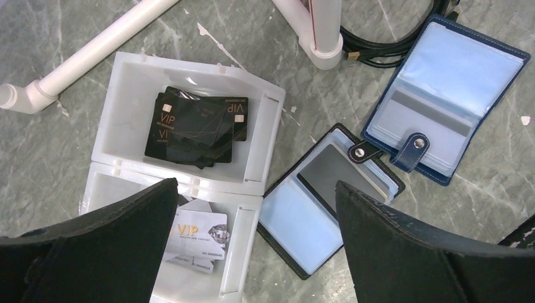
fingertips → the white box near column 144, row 74 (centimetres): 23.5
